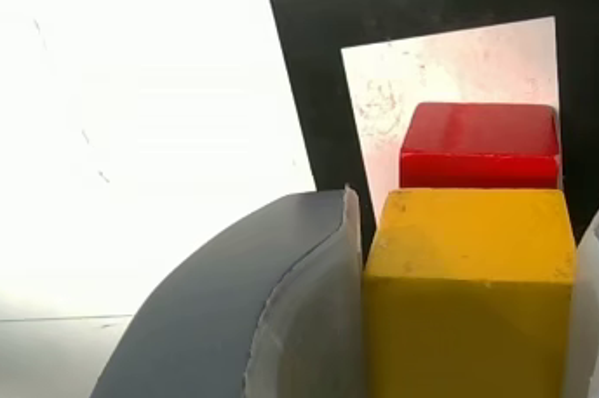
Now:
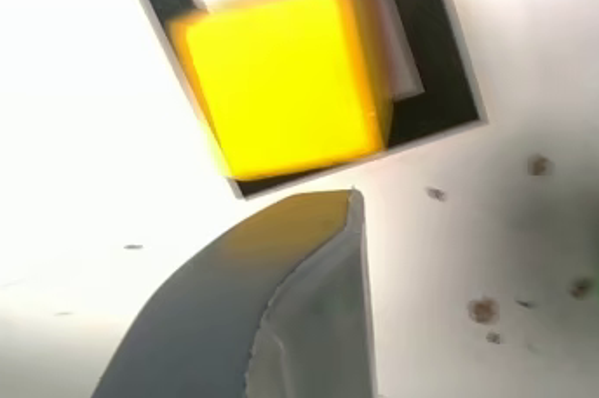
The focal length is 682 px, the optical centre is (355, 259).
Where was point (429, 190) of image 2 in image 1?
hidden
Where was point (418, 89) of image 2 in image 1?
hidden
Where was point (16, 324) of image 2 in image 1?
[71, 355]
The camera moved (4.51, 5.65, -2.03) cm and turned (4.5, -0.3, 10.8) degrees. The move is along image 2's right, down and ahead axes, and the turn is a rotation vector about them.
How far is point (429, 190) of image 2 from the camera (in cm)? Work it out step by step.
Match in image 1: hidden, so can't triangulate
Depth by eye ≈ 25.6 cm
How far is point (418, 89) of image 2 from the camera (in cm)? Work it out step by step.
Match in image 1: hidden, so can't triangulate
Depth by eye ≈ 23.7 cm
